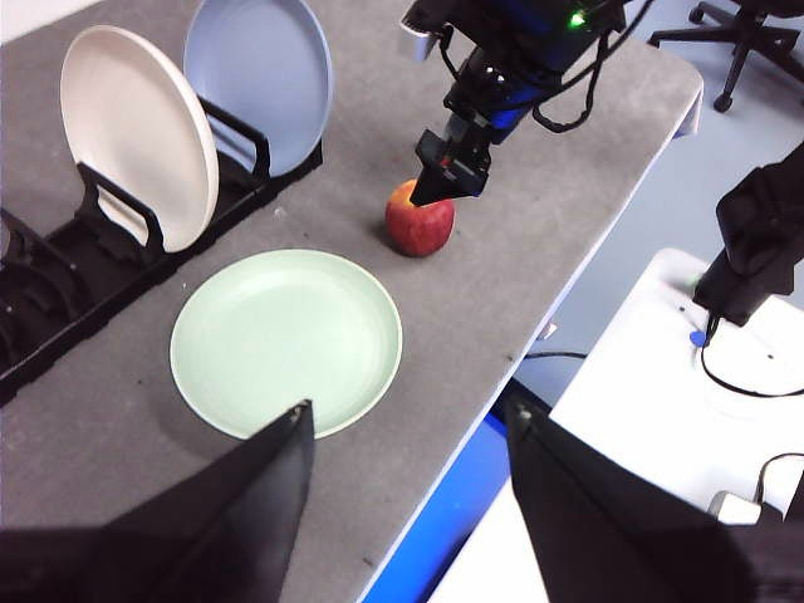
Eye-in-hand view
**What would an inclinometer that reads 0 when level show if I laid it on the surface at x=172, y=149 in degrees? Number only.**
67

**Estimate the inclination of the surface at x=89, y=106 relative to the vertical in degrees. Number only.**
27

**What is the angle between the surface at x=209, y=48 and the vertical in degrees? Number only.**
36

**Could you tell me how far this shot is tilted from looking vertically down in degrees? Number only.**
34

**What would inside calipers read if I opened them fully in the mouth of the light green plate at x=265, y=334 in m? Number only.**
0.181

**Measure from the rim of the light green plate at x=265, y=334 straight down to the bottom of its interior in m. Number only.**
0.018

